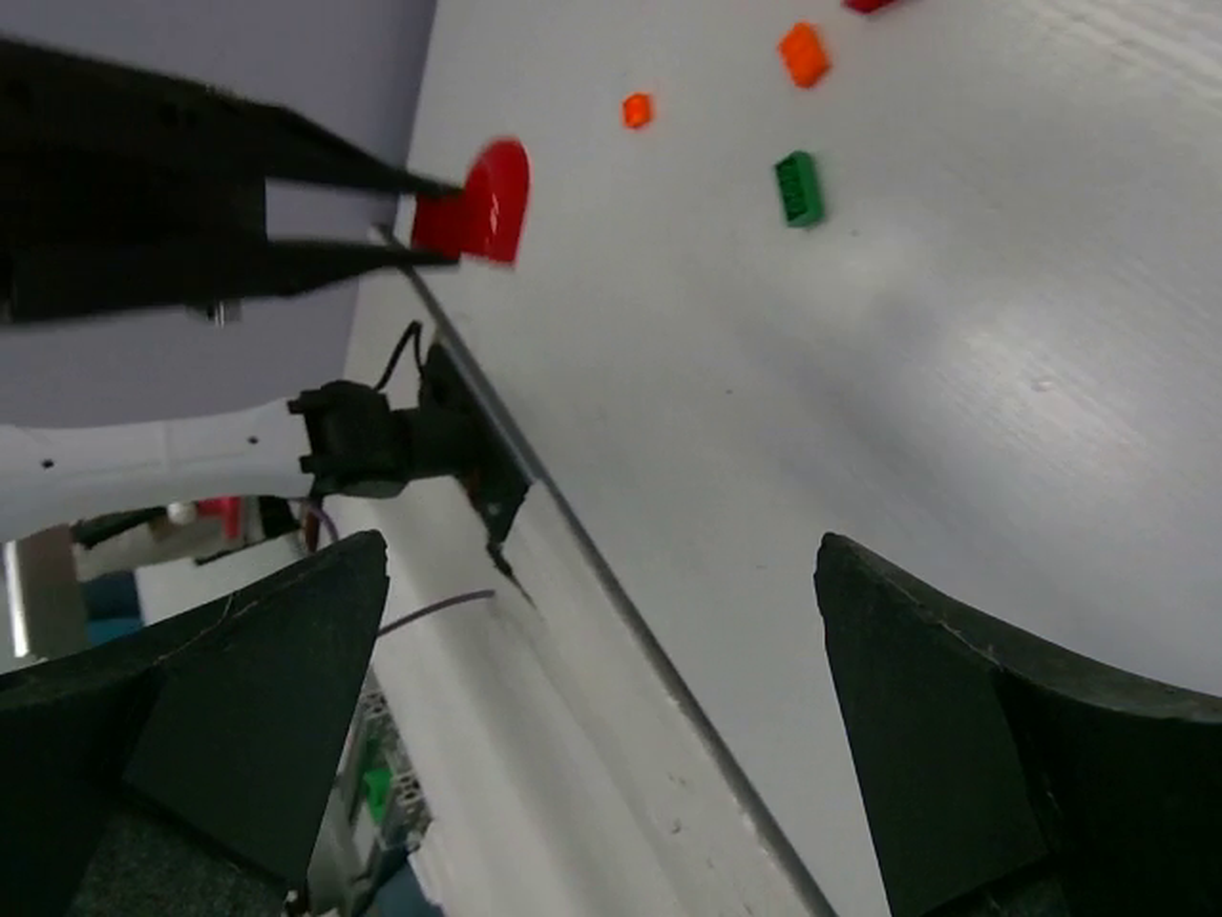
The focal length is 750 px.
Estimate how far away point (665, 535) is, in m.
0.474
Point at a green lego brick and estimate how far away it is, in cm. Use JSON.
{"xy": [799, 190], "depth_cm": 35.2}
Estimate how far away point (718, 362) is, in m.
0.420
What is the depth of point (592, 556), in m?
0.541
